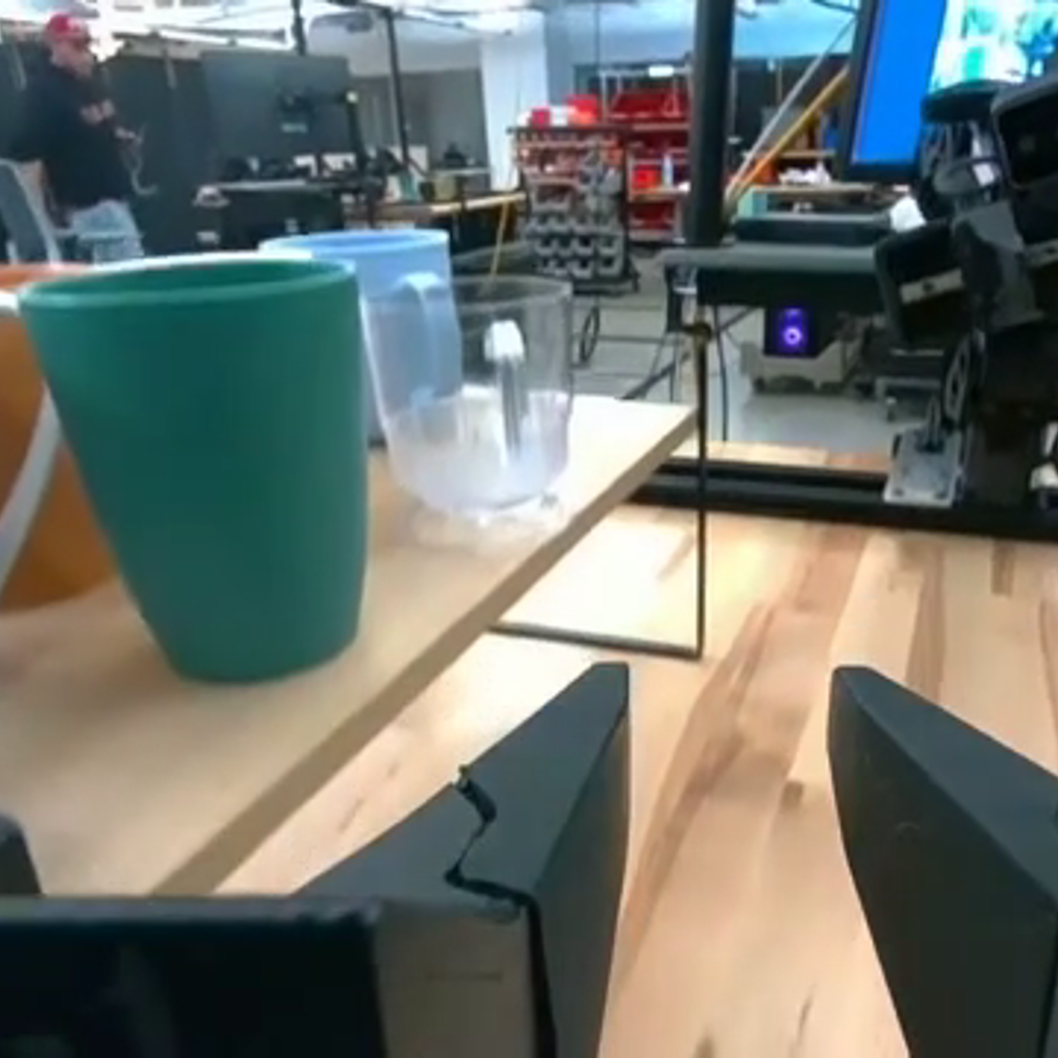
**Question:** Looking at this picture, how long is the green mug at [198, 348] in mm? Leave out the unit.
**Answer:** 121

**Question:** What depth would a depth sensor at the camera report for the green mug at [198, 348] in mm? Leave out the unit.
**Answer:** 206

